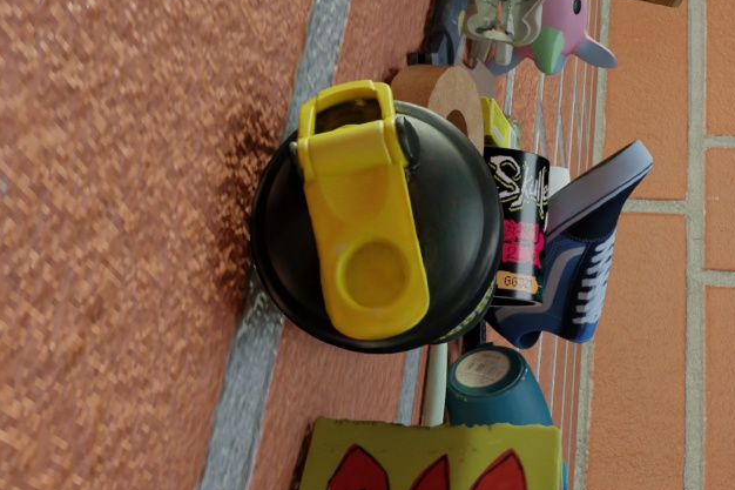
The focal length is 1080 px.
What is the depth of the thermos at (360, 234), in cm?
47.5
